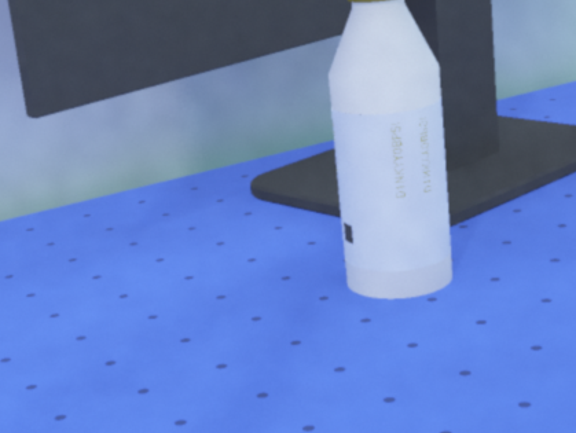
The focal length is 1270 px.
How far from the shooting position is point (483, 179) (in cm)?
80.3

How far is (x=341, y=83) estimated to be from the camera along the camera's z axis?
0.630 m

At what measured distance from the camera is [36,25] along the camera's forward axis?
62.8 centimetres

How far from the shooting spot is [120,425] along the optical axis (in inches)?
21.48

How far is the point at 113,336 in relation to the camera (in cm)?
64.2

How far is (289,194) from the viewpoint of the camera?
2.681 ft

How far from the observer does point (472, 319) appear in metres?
0.618

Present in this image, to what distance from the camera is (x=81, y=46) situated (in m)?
0.648

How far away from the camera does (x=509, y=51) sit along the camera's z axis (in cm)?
109.2
